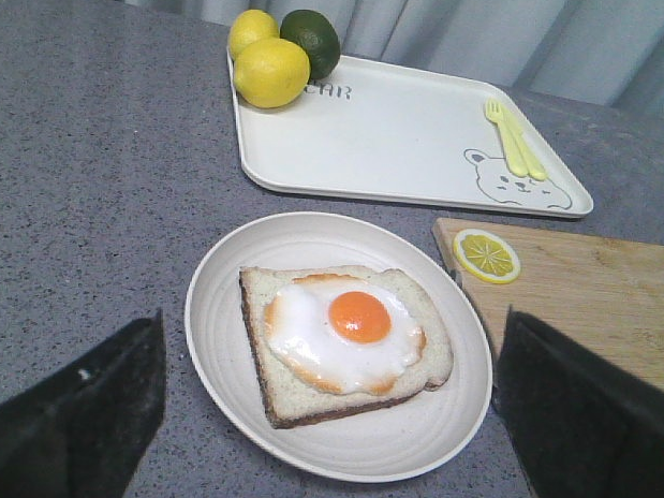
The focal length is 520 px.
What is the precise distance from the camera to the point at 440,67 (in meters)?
0.792

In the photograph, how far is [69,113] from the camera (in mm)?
443

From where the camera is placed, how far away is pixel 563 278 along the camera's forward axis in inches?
18.17

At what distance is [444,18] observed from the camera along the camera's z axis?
736 mm

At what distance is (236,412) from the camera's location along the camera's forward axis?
287 mm

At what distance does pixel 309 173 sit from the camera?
482 mm

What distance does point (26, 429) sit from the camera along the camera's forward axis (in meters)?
0.066

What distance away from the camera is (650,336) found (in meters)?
0.440

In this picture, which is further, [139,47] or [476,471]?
[139,47]

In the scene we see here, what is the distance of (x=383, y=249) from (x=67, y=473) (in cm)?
34.8

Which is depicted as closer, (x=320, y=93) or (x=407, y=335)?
(x=407, y=335)

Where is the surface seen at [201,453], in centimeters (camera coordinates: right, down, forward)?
(-6.8, 10.6, 28.1)

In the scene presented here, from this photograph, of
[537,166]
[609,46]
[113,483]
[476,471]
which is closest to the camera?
[113,483]

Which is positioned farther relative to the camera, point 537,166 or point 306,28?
point 537,166

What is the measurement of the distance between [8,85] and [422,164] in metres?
0.388

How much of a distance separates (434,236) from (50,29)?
1.427 ft

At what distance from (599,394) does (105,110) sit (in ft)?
1.544

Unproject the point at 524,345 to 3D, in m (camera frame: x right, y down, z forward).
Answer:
(0.035, 0.017, 0.096)

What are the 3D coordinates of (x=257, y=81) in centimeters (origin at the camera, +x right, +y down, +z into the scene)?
(-7.0, -16.0, 49.5)

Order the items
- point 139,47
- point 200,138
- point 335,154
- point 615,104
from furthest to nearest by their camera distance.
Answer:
1. point 615,104
2. point 139,47
3. point 335,154
4. point 200,138

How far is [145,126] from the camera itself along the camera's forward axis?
0.458m

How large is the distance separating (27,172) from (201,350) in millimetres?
201

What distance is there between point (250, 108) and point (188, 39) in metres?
0.144
